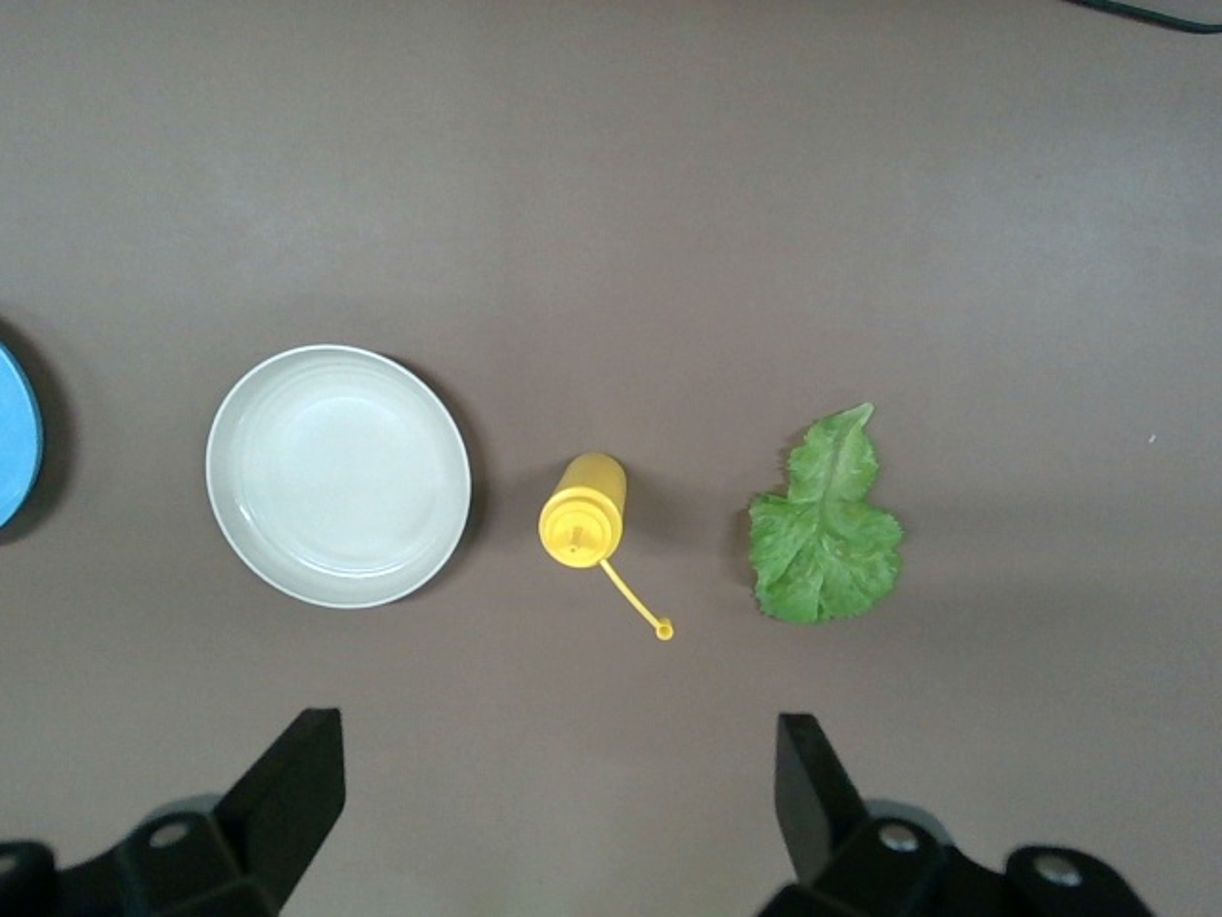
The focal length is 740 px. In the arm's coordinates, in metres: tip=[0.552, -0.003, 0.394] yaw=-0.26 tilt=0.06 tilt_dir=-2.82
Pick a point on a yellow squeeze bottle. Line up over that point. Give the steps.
Yellow squeeze bottle: at (583, 514)
Going straight down, the gripper lands at: (622, 469)
Gap right in the picture ≈ -0.018 m
Gap up in the picture ≈ -0.007 m
Picture right, in the arm's axes = (cos(yaw), sin(yaw)) = (cos(-0.26), sin(-0.26)) = (0.966, -0.257)
Picture up, in the arm's axes = (-sin(yaw), cos(yaw)) = (0.257, 0.966)
Move = gap right * picture right + gap up * picture up = -0.018 * (0.966, -0.257) + (-0.007) * (0.257, 0.966) = (-0.019, -0.002) m
Goal = tip + move = (0.552, -0.003) + (-0.019, -0.002) = (0.533, -0.005) m
Distance to move = sqrt((-0.019)^2 + (-0.002)^2) = 0.019 m
Lined up to begin with (within 0.02 m)? 0.019 < 0.02, so yes
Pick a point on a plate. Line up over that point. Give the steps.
Plate: at (337, 453)
Going straight down, the gripper lands at: (622, 469)
Gap right in the picture ≈ -0.217 m
Gap up in the picture ≈ 0.008 m
Picture right, in the arm's axes = (cos(yaw), sin(yaw)) = (cos(-0.26), sin(-0.26)) = (0.966, -0.257)
Picture up, in the arm's axes = (-sin(yaw), cos(yaw)) = (0.257, 0.966)
Move = gap right * picture right + gap up * picture up = -0.217 * (0.966, -0.257) + 0.008 * (0.257, 0.966) = (-0.208, 0.063) m
Goal = tip + move = (0.552, -0.003) + (-0.208, 0.063) = (0.344, 0.060) m
Distance to move = sqrt((-0.208)^2 + 0.063^2) = 0.217 m
Lined up to begin with (within 0.02 m)? 0.217 >= 0.02, so no
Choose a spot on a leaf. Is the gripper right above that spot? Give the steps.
Leaf: at (825, 558)
Going straight down, the gripper lands at: (622, 469)
Gap right in the picture ≈ 0.148 m
Gap up in the picture ≈ -0.070 m
Picture right, in the arm's axes = (cos(yaw), sin(yaw)) = (cos(-0.26), sin(-0.26)) = (0.966, -0.257)
Picture up, in the arm's axes = (-sin(yaw), cos(yaw)) = (0.257, 0.966)
Move = gap right * picture right + gap up * picture up = 0.148 * (0.966, -0.257) + (-0.070) * (0.257, 0.966) = (0.125, -0.106) m
Goal = tip + move = (0.552, -0.003) + (0.125, -0.106) = (0.677, -0.109) m
Distance to move = sqrt(0.125^2 + (-0.106)^2) = 0.164 m
Lined up (within 0.02 m)? 0.164 >= 0.02, so no
